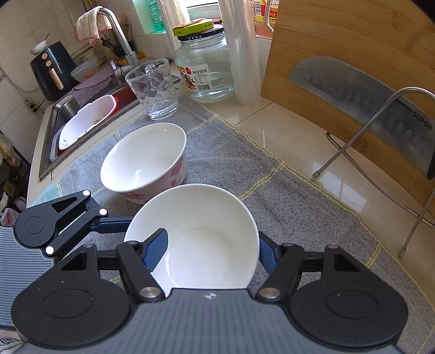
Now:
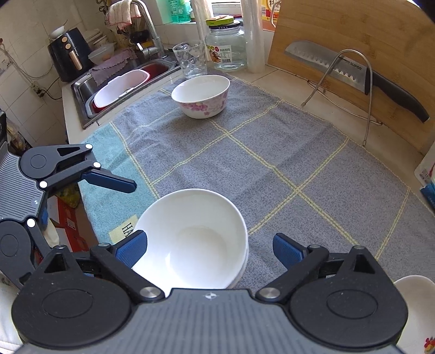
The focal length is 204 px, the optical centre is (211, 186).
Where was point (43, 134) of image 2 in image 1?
hidden
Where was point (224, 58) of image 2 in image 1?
[200, 83]
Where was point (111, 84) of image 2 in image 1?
[81, 112]
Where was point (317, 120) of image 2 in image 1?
[335, 211]
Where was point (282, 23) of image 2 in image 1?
[284, 24]
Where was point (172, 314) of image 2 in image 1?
on the gripper
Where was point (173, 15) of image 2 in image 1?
[155, 23]
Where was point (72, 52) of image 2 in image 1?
[52, 70]
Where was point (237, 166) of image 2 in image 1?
hidden
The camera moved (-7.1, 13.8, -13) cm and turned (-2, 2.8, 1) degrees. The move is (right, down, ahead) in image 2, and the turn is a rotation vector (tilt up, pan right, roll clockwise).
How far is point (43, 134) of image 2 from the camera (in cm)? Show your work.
Same point in image 1: hidden, so can't triangulate
Estimated depth ≈ 138.6 cm
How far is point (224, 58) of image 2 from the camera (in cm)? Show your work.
Same point in image 1: (200, 83)
Lens distortion: too large to triangulate
Estimated depth ≈ 44.6 cm
